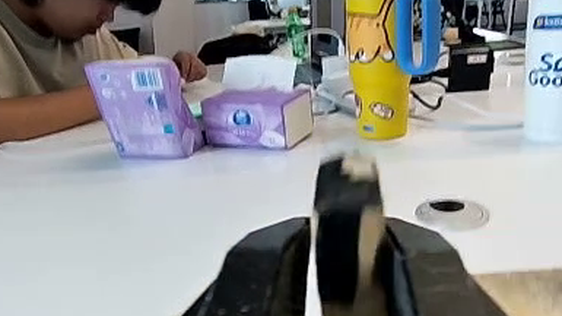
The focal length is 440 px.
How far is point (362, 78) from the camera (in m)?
0.554
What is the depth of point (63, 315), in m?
0.274
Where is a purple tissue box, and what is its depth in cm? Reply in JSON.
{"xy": [149, 120], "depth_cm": 53.9}
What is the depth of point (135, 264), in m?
0.325
